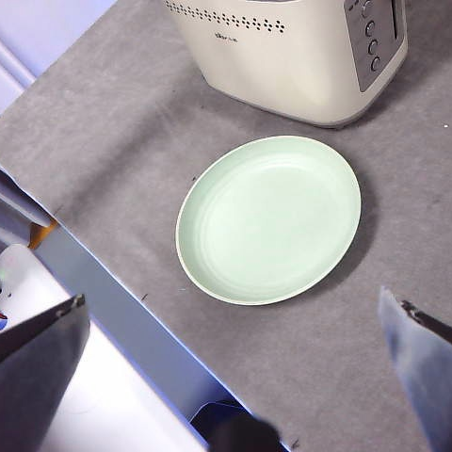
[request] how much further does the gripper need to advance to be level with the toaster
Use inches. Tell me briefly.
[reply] 12.2 inches.
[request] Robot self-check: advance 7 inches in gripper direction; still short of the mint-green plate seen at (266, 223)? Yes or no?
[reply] yes
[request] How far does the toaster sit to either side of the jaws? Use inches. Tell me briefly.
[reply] Just about 2.7 inches to the right.
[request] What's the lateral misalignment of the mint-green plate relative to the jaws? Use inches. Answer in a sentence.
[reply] My estimate is 1.2 inches to the right.
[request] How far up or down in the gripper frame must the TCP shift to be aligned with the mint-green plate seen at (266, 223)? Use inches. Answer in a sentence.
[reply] Shift 3.5 inches down.
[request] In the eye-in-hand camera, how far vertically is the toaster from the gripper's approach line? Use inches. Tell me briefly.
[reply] A correction of 2.8 inches up.
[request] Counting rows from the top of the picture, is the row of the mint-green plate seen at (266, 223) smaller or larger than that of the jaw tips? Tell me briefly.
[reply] The row number is smaller for the mint-green plate seen at (266, 223).
